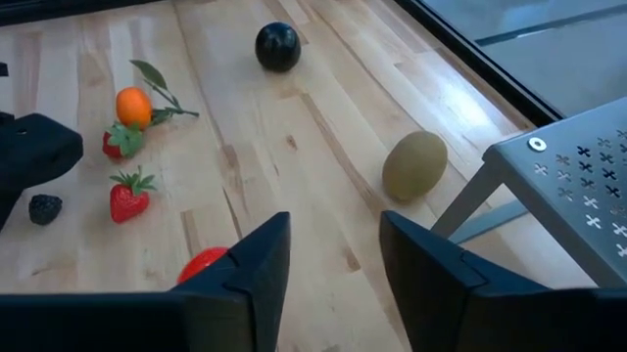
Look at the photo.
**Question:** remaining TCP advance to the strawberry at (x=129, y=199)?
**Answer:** around 15.3 cm

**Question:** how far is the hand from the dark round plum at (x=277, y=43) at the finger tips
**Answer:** around 33.5 cm

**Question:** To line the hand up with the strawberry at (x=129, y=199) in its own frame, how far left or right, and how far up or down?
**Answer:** left by 16.8 cm; down by 6.2 cm

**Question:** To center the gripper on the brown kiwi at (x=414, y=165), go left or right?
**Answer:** right

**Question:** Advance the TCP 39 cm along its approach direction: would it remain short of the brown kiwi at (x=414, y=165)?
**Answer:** no

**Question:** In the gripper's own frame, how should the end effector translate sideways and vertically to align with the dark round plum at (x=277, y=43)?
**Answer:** left by 5.3 cm; up by 6.8 cm

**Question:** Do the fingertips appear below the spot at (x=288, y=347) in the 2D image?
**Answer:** no

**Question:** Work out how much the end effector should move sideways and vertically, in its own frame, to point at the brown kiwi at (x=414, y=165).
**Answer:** right by 8.0 cm; down by 3.7 cm

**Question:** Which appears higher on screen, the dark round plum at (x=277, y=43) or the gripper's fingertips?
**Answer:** the dark round plum at (x=277, y=43)

